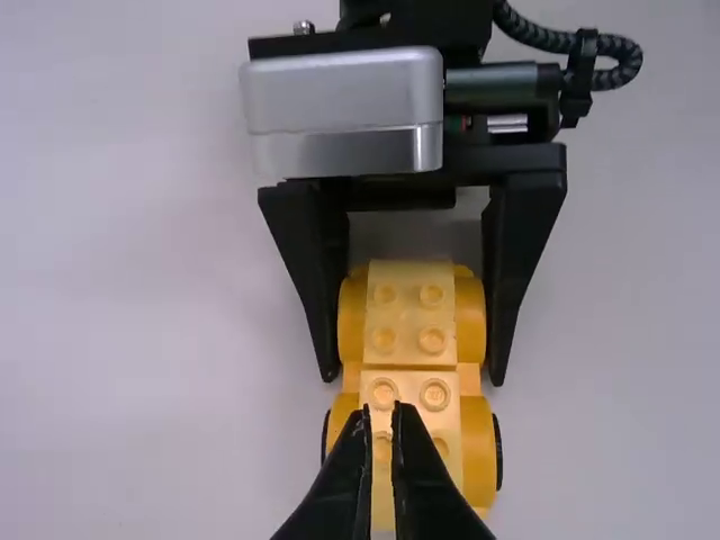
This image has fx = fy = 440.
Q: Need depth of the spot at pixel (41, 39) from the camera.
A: 0.320m, roughly.
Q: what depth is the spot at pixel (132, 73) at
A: About 0.293m from the camera.
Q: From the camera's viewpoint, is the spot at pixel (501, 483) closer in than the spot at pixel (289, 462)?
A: yep
